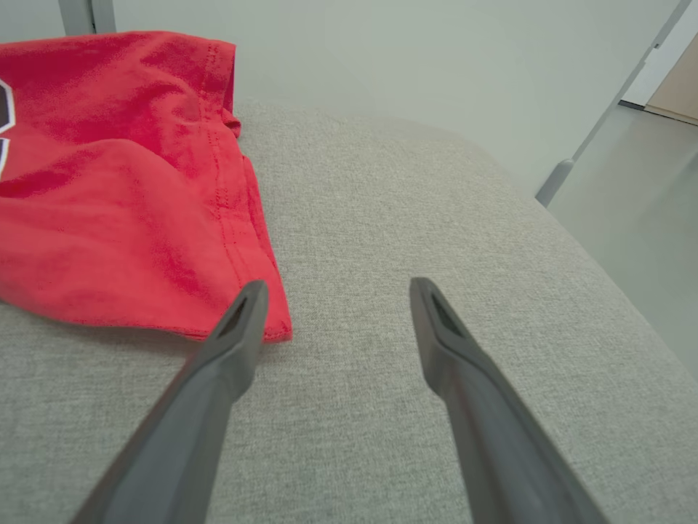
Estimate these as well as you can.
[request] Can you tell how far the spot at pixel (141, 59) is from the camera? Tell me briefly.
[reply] 221 millimetres or so.
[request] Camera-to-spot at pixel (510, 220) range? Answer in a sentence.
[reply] Its depth is about 314 millimetres.
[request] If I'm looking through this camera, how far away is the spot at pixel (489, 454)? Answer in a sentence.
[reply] The depth is 65 millimetres.
